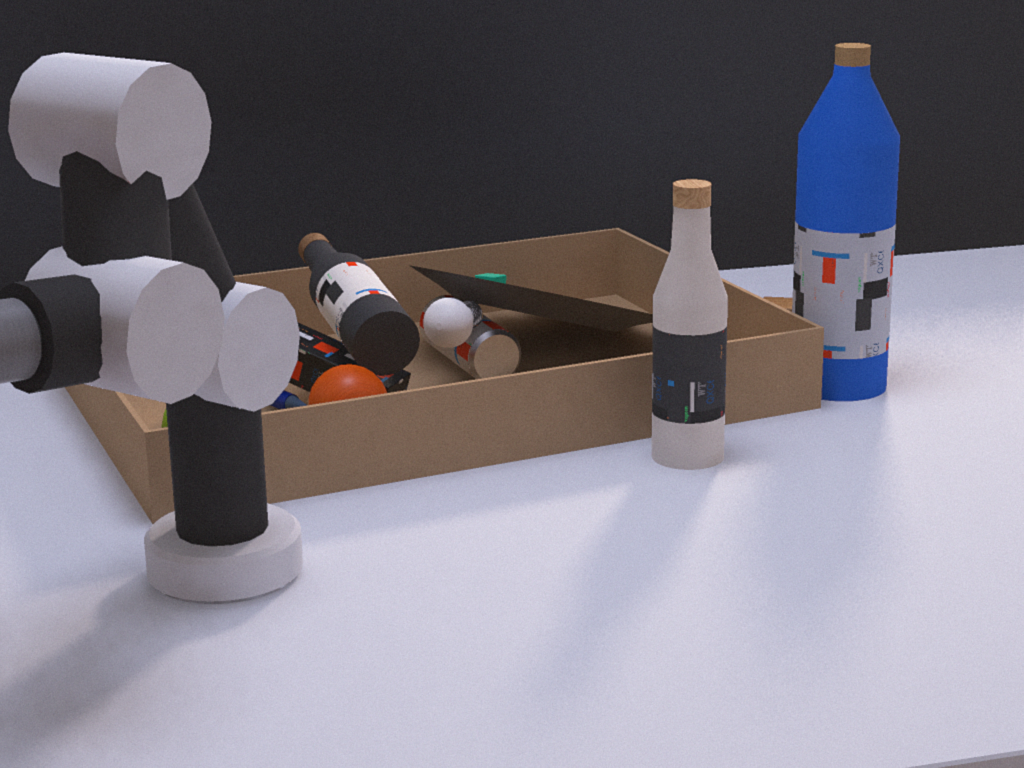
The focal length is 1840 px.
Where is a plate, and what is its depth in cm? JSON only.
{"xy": [536, 301], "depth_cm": 166.0}
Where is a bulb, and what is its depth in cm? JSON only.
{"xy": [451, 321], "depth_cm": 162.6}
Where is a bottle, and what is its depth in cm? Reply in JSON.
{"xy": [847, 227], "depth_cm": 159.7}
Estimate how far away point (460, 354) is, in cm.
169.7
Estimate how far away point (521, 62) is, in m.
2.136
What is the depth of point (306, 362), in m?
1.613
